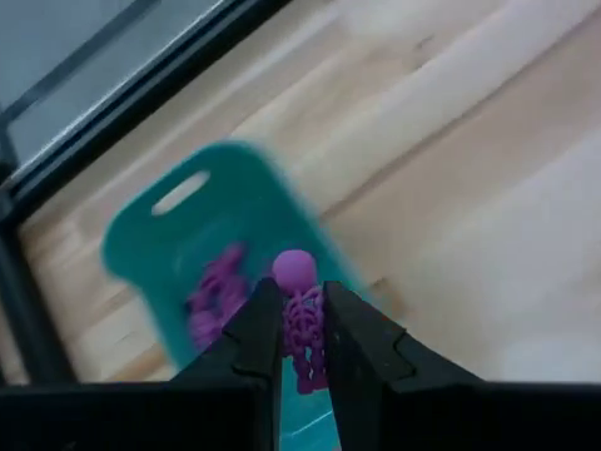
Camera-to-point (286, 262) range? That's 110 mm.
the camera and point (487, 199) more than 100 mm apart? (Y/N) Y
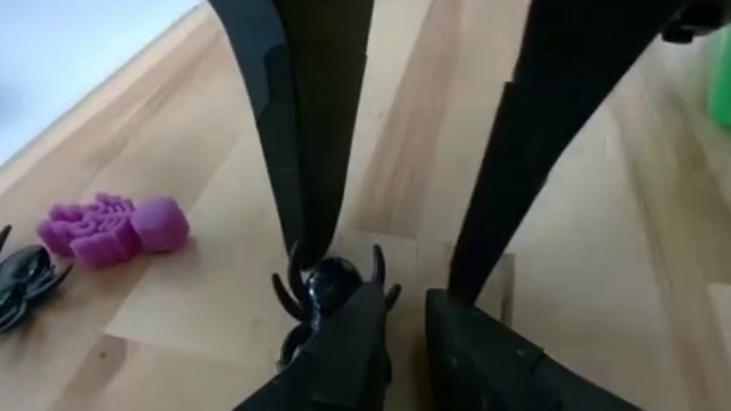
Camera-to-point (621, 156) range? That's 155 mm.
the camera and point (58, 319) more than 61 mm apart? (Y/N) Y
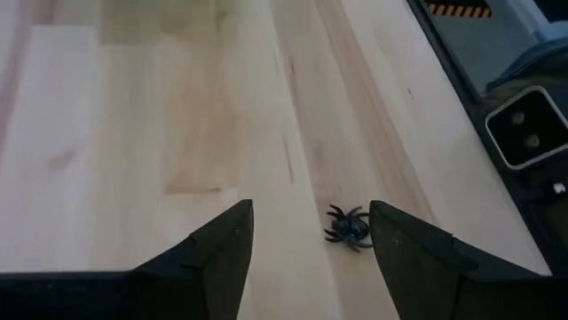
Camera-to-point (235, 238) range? That's 80 mm.
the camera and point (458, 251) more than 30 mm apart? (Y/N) Y
